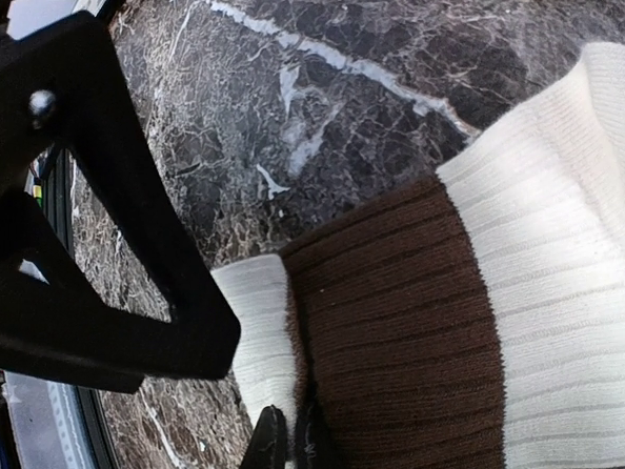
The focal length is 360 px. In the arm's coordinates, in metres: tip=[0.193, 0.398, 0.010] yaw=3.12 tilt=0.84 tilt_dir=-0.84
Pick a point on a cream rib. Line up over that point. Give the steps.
Cream rib: at (254, 284)
Spot straight below the gripper: (291, 423)
Error right in the image ≈ -0.013 m
Error up in the image ≈ 0.040 m
Image right, in the arm's axes = (cos(yaw), sin(yaw)) = (cos(3.12), sin(3.12)) = (-1.000, 0.022)
Image up, in the arm's axes = (-sin(yaw), cos(yaw)) = (-0.022, -1.000)
Move = error right × image right + error up × image up = -0.013 × (-1.000, 0.022) + 0.040 × (-0.022, -1.000) = (0.012, -0.040) m
Target = tip + move = (0.193, 0.398) + (0.012, -0.040) = (0.205, 0.358) m
Distance to move = √(0.012² + (-0.040)²) = 0.042 m
Already lined up (within 0.02 m)? 0.042 ≥ 0.02, so no
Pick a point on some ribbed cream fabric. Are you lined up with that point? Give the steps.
Ribbed cream fabric: at (542, 191)
Spot straight below the gripper: (291, 423)
Error right in the image ≈ 0.066 m
Error up in the image ≈ 0.057 m
Image right, in the arm's axes = (cos(yaw), sin(yaw)) = (cos(3.12), sin(3.12)) = (-1.000, 0.022)
Image up, in the arm's axes = (-sin(yaw), cos(yaw)) = (-0.022, -1.000)
Move = error right × image right + error up × image up = 0.066 × (-1.000, 0.022) + 0.057 × (-0.022, -1.000) = (-0.067, -0.056) m
Target = tip + move = (0.193, 0.398) + (-0.067, -0.056) = (0.126, 0.342) m
Distance to move = √((-0.067)² + (-0.056)²) = 0.087 m
Lined up (within 0.02 m)? 0.087 ≥ 0.02, so no
